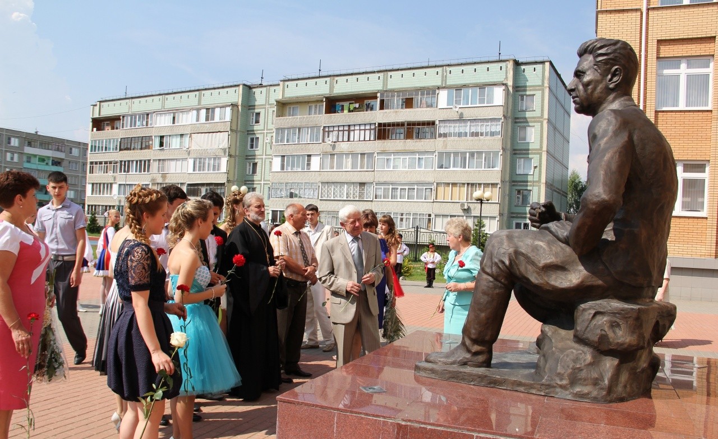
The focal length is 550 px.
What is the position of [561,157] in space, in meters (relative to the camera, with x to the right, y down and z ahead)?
(18.67, -5.70, 51.00)

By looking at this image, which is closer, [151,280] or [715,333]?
[151,280]

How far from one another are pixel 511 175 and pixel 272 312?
42.3 meters

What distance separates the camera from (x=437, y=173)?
45781 mm

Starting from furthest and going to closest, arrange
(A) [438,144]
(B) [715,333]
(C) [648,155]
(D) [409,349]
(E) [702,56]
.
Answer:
(A) [438,144] > (E) [702,56] > (B) [715,333] > (D) [409,349] > (C) [648,155]

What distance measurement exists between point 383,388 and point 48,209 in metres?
5.74

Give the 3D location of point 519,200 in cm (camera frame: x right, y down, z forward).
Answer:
(1337, -159, 4597)

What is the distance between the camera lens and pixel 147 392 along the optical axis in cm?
336

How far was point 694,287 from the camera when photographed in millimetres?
18594

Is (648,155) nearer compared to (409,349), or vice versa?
(648,155)

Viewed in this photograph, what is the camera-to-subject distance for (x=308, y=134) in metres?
53.0

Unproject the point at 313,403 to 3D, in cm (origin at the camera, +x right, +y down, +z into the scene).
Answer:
(-26, 105, 315)

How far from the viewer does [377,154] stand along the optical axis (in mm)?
48469

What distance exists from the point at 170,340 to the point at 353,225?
3037 mm

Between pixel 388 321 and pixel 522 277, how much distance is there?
11.5ft

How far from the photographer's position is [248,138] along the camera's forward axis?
60.1 meters

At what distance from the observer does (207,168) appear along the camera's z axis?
59875 millimetres

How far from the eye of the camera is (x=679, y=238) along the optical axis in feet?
61.8

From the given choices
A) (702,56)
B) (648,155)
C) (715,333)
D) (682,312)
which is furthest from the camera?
(702,56)

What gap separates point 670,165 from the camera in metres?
3.40

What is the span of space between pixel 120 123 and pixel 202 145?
16454 millimetres

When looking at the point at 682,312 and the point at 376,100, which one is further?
the point at 376,100

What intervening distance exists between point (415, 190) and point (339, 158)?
822 centimetres
